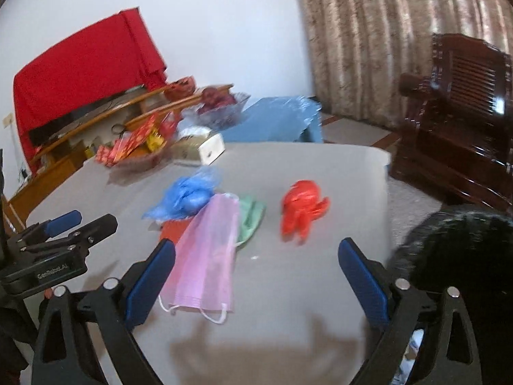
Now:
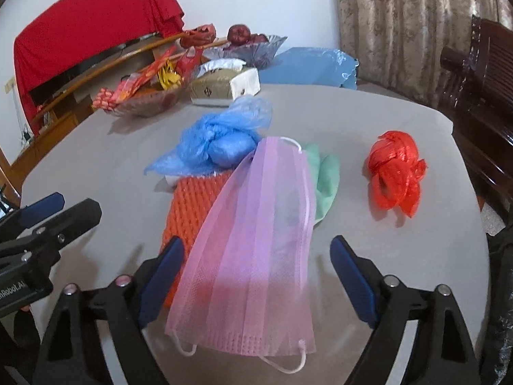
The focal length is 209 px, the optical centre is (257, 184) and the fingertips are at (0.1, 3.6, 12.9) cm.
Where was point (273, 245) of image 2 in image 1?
[210, 256]
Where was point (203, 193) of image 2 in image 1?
[179, 229]
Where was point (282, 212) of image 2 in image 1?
[217, 239]
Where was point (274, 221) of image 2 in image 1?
[211, 243]
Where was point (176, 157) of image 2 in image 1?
[162, 207]
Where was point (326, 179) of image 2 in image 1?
[251, 218]
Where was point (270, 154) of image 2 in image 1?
[215, 206]
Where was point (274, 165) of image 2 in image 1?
[216, 213]
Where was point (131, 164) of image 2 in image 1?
[130, 211]
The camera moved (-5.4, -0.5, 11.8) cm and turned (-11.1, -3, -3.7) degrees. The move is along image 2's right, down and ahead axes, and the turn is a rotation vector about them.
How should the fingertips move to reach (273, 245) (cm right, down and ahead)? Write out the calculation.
Same point in image 1: (210, 256)
Lens distortion: too large to triangulate
Depth by eye ≈ 12.0 cm
Right of the camera = (x − centre x) × depth / focal length = (273 − 257) × 12.0 / 209 = 0.9 cm
Down from the camera = (y − centre y) × depth / focal length = (245 − 184) × 12.0 / 209 = 3.5 cm
Offset = (right, down, depth) − fingertips = (0.9, 3.5, 12.0) − (0.1, 3.6, 12.9) = (0.8, -0.1, -0.9) cm
Is that point where the fingertips would close? yes
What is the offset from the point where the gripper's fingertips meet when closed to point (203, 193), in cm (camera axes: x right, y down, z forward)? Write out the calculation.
Same point in image 1: (179, 229)
Lens distortion: too large to triangulate
Depth by eye ≈ 18.8 cm
Right of the camera = (x − centre x) × depth / focal length = (203 − 257) × 18.8 / 209 = -4.9 cm
Down from the camera = (y − centre y) × depth / focal length = (193 − 184) × 18.8 / 209 = 0.8 cm
Offset = (right, down, depth) − fingertips = (-4.9, 0.8, 18.8) − (0.1, 3.6, 12.9) = (-5.0, -2.8, 5.9) cm
Is that point where the fingertips would close? no
